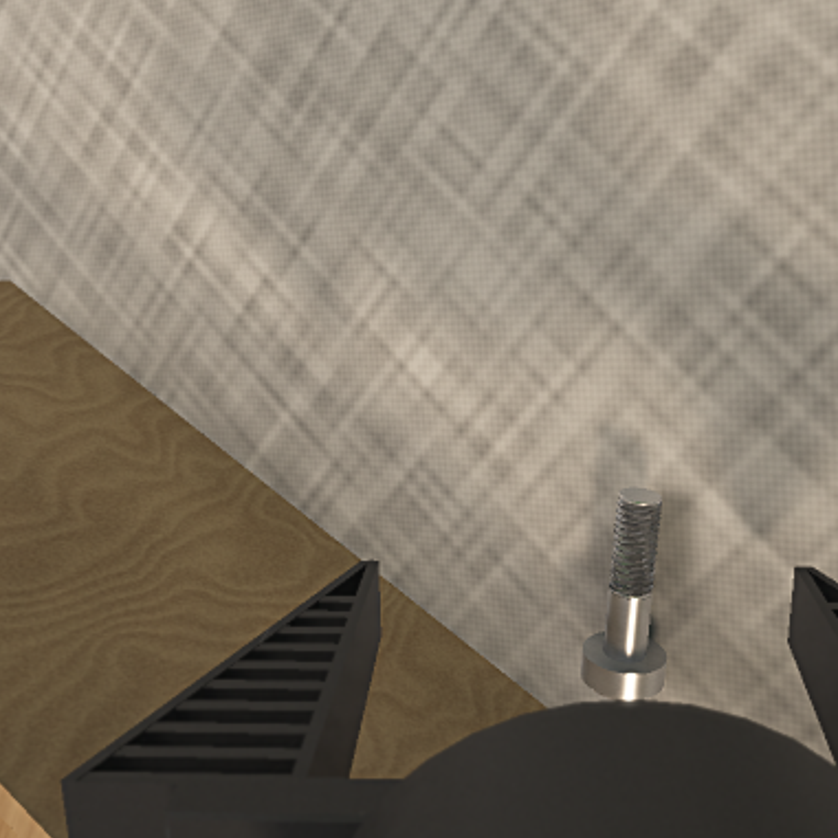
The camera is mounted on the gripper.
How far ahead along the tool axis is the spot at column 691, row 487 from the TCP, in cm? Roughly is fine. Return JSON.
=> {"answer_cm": 2}
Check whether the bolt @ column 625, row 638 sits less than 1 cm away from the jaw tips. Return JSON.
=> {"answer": false}
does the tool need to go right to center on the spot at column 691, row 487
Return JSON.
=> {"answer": true}
